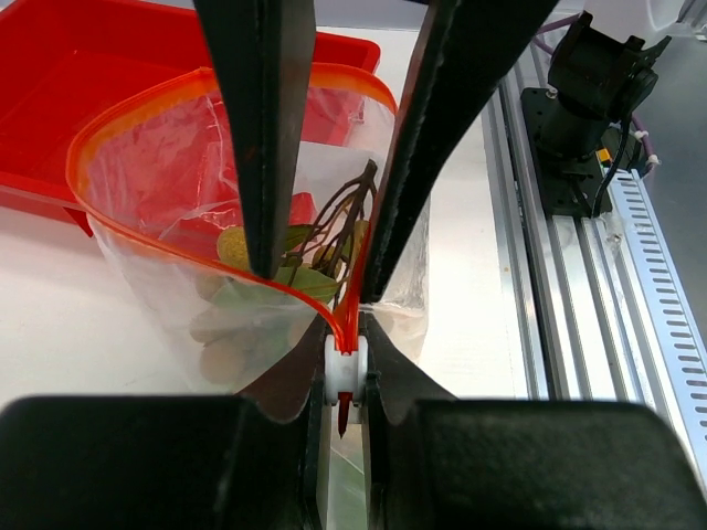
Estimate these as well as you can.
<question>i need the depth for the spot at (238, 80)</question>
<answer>73 mm.</answer>
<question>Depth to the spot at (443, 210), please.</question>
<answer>447 mm.</answer>
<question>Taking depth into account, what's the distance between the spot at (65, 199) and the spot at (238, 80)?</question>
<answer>354 mm.</answer>
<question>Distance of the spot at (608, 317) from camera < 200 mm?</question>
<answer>Nope.</answer>
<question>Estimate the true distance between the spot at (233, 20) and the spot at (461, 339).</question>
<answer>341 mm.</answer>
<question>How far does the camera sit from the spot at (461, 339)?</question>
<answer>373 mm.</answer>
